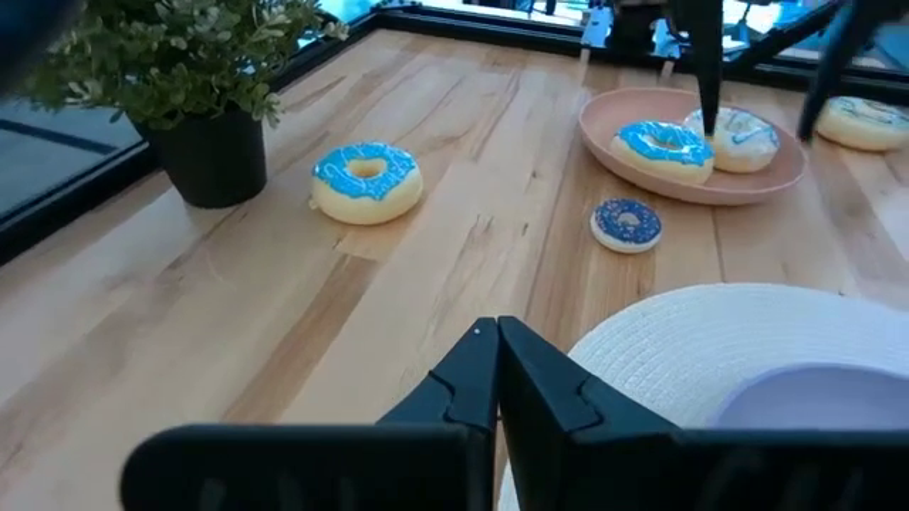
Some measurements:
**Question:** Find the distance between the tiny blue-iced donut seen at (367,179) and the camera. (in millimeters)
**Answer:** 328 mm

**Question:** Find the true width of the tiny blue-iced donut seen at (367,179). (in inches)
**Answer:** 3.1 in

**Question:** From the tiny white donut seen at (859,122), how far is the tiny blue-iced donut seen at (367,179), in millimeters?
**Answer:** 476 mm

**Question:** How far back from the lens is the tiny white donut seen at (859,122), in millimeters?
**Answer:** 443 mm

